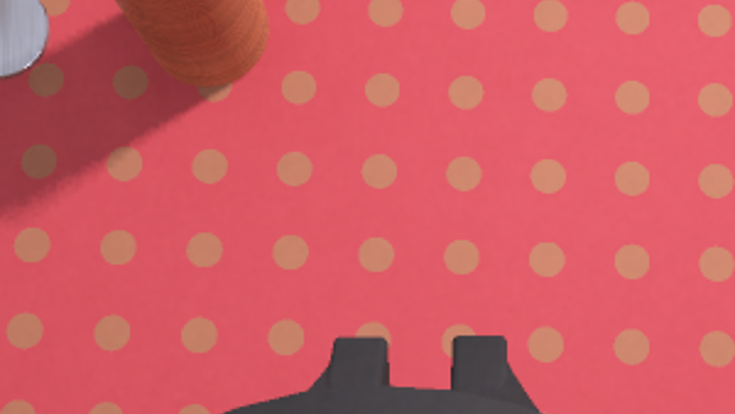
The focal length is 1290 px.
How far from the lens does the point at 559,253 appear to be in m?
0.249

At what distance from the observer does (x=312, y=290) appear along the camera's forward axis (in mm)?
250

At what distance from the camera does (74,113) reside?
0.260 meters

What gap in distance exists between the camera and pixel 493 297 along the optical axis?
248 mm

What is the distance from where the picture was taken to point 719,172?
0.822ft

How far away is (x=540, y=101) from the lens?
0.838 ft

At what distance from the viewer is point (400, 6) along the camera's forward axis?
10.28 inches
